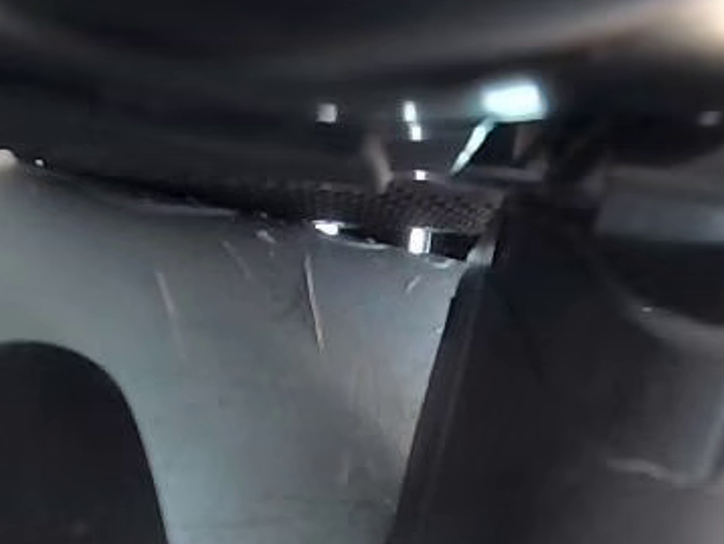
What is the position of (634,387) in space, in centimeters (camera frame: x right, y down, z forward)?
(2.5, 1.1, 5.5)

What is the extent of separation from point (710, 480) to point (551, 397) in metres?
0.016

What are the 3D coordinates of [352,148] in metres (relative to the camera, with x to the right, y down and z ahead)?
(-0.001, -0.012, 0.066)

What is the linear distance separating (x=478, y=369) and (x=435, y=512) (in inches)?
0.77

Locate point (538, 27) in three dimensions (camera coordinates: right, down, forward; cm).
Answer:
(1.5, -2.0, 5.6)

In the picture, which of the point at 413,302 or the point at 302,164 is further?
the point at 413,302

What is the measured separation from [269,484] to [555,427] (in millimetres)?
39

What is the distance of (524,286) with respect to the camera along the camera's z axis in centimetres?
6.1

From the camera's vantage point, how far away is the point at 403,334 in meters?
0.090

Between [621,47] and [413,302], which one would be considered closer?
[621,47]

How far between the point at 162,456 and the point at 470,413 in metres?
0.039

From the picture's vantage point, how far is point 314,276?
0.296 feet

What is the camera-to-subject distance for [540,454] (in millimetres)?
61

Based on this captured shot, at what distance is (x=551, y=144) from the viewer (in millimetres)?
63

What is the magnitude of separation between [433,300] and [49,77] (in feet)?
0.182

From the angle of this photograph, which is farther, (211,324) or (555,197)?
(211,324)

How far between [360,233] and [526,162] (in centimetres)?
3.5

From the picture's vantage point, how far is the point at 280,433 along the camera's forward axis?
0.081 metres

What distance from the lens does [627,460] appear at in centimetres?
5.7

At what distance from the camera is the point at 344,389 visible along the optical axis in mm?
85

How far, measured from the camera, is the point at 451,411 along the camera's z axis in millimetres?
68
